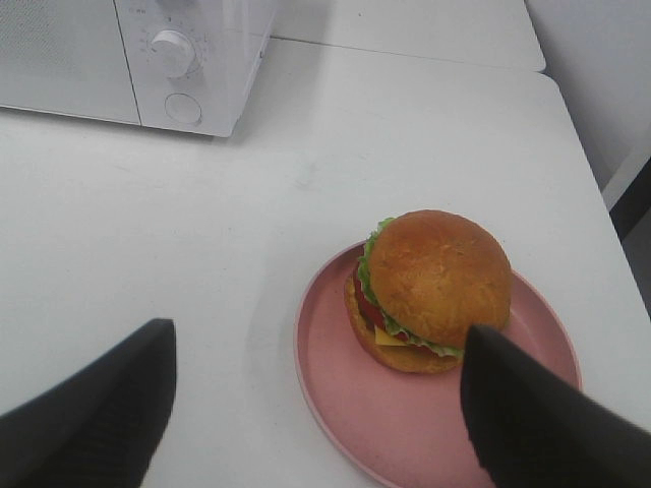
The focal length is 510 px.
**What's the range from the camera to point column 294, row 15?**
73.2 cm

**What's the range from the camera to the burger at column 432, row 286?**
31.9 cm

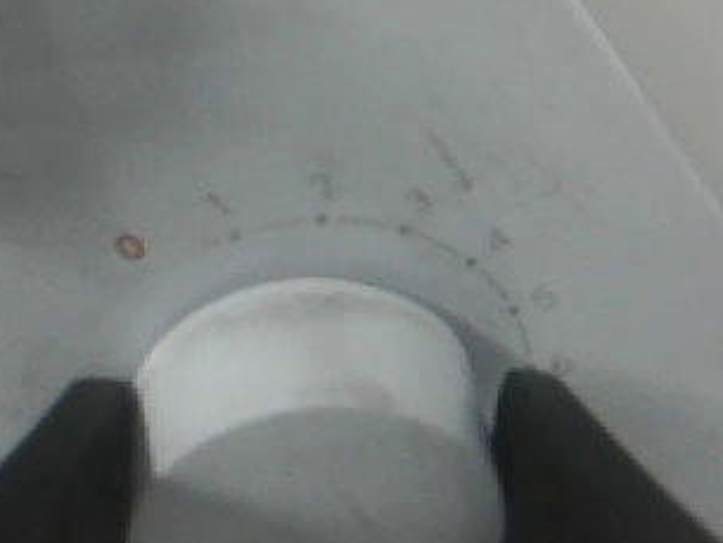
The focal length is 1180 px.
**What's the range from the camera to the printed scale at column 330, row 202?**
11.2 cm

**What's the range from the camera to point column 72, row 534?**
9.2 cm

